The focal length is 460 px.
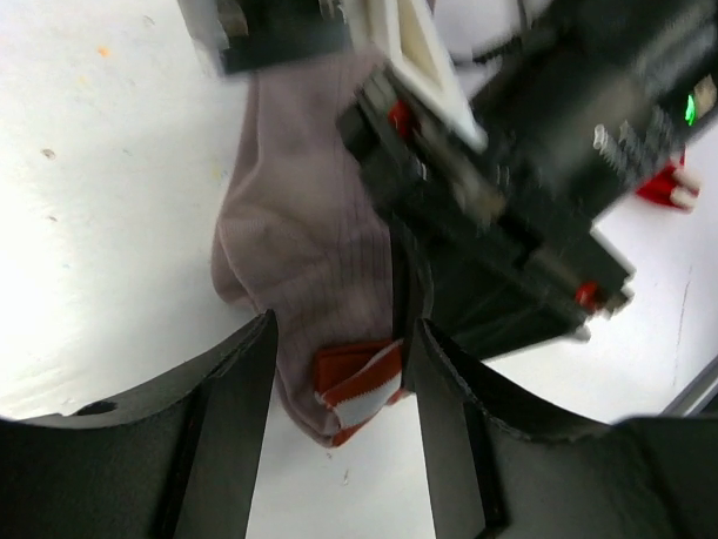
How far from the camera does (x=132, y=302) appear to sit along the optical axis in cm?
17.3

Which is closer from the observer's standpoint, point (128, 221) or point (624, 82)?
point (624, 82)

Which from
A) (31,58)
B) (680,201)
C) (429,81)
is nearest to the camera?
(429,81)

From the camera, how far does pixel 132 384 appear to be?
0.564 ft

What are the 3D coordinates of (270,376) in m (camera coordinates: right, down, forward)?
(-0.027, 0.033, 0.141)

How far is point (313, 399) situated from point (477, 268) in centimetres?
9.3

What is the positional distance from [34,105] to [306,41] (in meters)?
0.12

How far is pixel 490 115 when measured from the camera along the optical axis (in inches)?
5.06

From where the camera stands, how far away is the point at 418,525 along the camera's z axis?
232 mm

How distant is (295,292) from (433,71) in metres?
0.11

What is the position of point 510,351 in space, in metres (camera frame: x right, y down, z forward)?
(0.059, 0.032, 0.178)

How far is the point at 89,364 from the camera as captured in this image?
16.5 centimetres

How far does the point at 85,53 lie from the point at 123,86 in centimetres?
1.6

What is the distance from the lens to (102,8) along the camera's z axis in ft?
0.56

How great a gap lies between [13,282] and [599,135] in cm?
18.8

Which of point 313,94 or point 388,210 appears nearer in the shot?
point 388,210

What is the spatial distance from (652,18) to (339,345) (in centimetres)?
15.5

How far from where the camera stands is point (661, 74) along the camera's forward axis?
112 mm

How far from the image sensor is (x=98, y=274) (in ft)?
0.55

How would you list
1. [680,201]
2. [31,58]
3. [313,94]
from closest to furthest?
[31,58]
[313,94]
[680,201]

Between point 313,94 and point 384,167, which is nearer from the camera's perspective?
point 384,167

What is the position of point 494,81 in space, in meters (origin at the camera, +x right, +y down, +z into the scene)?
(0.040, -0.055, 0.134)

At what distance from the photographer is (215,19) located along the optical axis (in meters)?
0.09
